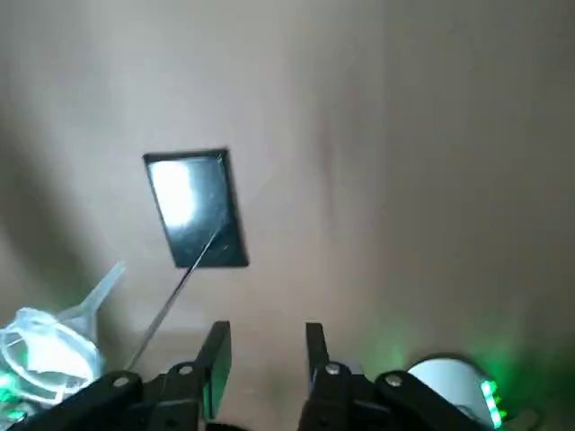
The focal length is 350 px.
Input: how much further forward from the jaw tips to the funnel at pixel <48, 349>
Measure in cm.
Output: About 8.1 centimetres
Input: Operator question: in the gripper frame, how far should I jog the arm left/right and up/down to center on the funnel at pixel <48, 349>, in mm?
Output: 161 millimetres to the left / 48 millimetres down
